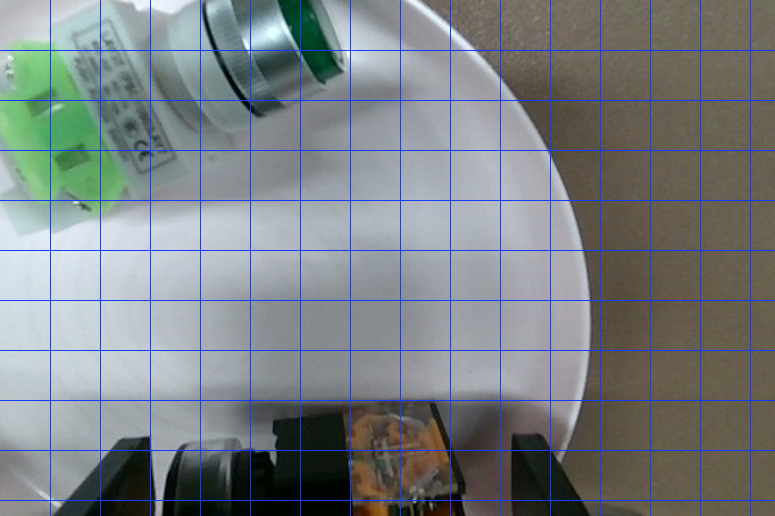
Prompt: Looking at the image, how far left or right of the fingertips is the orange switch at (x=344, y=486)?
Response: Right by 0.2 inches.

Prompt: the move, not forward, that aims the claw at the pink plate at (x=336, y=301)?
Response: Right by 0.1 inches and up by 1.6 inches.

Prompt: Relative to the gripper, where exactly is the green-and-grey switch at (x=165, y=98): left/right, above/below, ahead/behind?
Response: Left by 1.2 inches, up by 3.5 inches and back by 1.3 inches.

